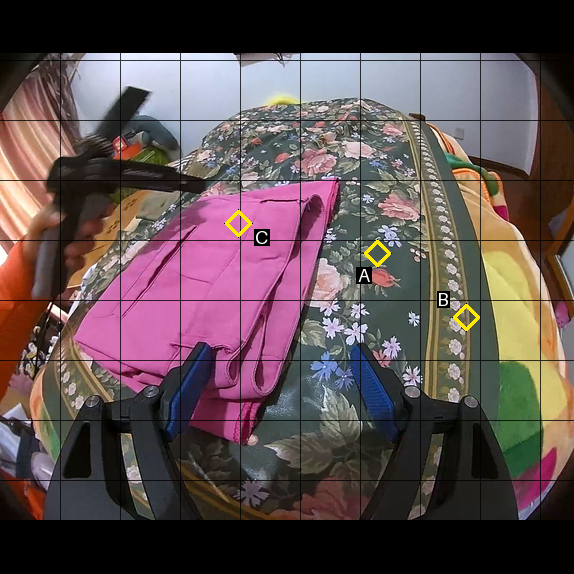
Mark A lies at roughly 0.168 meters from the camera.
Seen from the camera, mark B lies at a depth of 0.122 meters.
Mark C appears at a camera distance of 0.183 meters.
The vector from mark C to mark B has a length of 0.202 meters.
